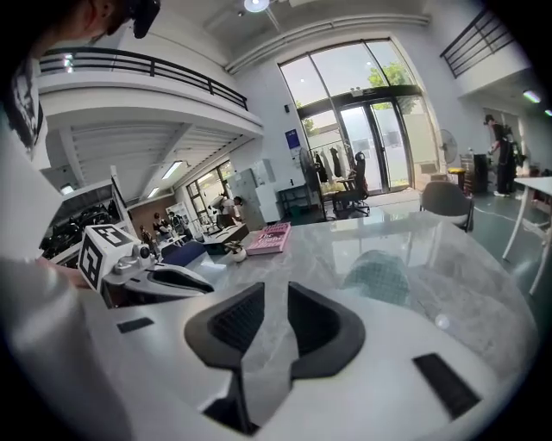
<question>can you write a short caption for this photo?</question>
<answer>a gripper reaching over a glossy table in a busy, airy workshop.</answer>
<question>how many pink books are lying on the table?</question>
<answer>there's one pink book on the table.</answer>
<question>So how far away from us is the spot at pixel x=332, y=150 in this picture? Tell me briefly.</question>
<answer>The spot at pixel x=332, y=150 sits 2.60 m from the camera.</answer>
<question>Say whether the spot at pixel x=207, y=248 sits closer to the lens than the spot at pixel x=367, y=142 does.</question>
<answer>Yes.</answer>
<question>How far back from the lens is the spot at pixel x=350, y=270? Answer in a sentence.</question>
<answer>Looking through the camera, the spot at pixel x=350, y=270 is about 0.25 m away.</answer>
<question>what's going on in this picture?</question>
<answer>it's a fisheye view from a gripper over a shiny grey table in a bright, high-ceilinged workspace, with a few people around and big glass doors at the back.</answer>
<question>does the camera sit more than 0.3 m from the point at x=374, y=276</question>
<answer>No.</answer>
